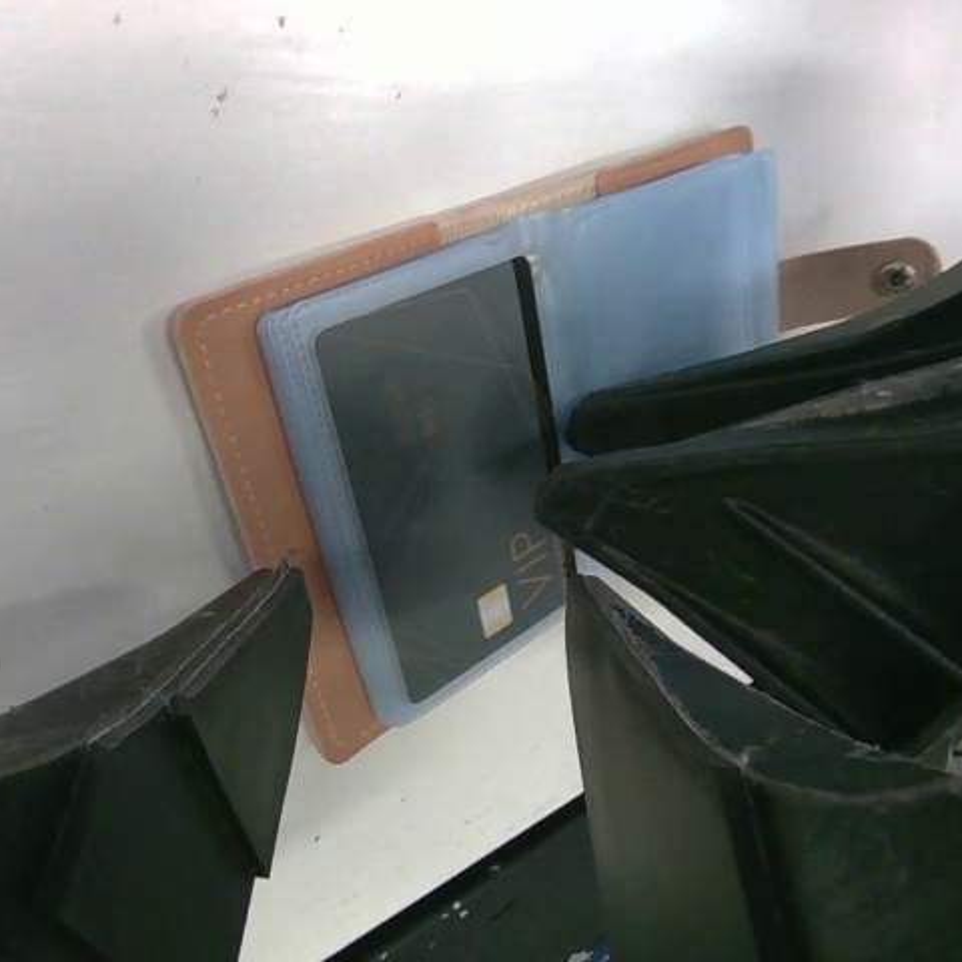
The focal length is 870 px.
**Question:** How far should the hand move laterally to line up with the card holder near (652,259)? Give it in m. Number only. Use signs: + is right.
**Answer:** +0.049

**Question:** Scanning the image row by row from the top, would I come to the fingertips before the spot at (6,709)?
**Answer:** yes

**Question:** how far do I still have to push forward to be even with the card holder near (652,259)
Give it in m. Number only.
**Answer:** 0.090

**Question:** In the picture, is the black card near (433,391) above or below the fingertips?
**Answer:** above

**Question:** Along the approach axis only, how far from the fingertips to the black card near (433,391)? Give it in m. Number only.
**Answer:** 0.045

